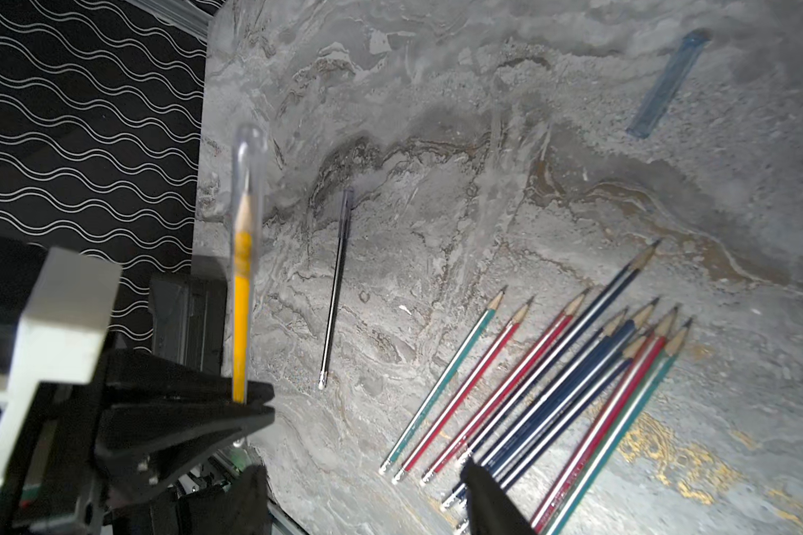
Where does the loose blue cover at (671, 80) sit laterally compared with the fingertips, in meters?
0.16 meters to the right

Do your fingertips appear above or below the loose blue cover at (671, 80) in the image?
Below

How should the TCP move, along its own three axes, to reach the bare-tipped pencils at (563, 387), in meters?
0.12 meters to the right; 0.06 meters down; 0.11 meters forward

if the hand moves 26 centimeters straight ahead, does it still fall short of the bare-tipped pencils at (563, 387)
No

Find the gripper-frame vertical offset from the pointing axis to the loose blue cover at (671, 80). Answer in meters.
0.10 meters up

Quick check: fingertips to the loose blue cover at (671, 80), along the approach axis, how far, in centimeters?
About 16 centimeters

